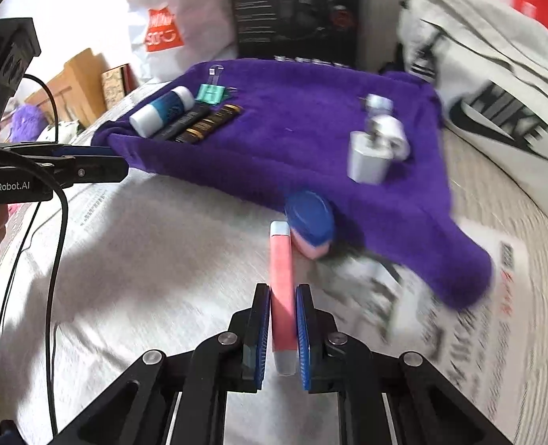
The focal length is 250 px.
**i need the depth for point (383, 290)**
around 13.1 centimeters

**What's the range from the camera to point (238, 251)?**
around 15.6 centimeters

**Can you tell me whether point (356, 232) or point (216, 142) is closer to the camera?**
point (356, 232)

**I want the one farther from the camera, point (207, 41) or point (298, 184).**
point (207, 41)

